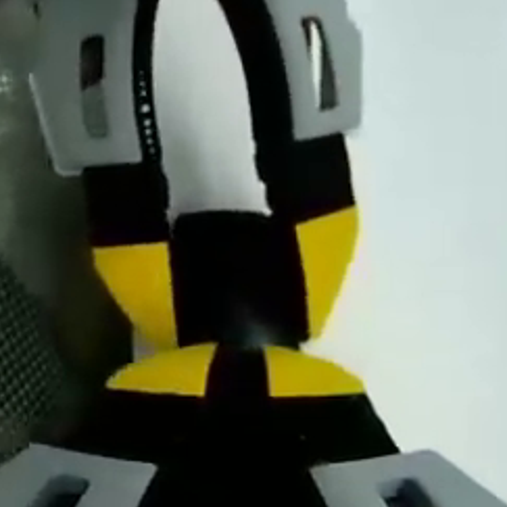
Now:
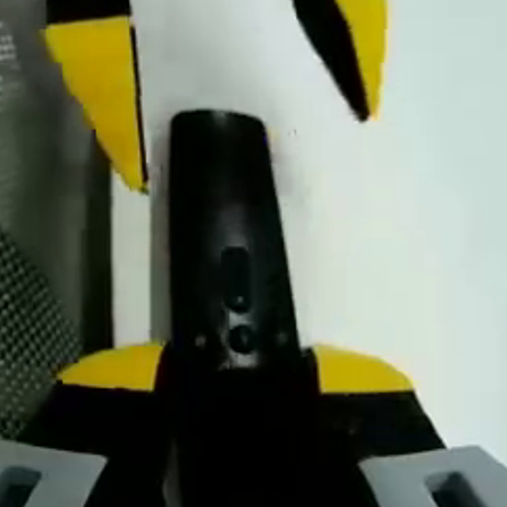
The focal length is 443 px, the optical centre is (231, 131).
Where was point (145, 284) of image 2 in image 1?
hidden
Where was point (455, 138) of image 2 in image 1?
[456, 217]
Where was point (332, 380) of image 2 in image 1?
on the gripper
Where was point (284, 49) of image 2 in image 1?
hidden
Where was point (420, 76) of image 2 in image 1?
[422, 151]
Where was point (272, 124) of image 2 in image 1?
hidden
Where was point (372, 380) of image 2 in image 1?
on the gripper
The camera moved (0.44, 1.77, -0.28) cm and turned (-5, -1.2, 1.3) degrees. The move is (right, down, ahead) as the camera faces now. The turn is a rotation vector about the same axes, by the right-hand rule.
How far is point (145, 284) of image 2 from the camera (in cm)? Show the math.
Same point in image 1: hidden, so can't triangulate
Depth ≈ 13.5 cm
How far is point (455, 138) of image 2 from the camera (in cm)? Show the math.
Same point in image 1: (456, 217)
Lens distortion: too large to triangulate
Depth ≈ 18.2 cm
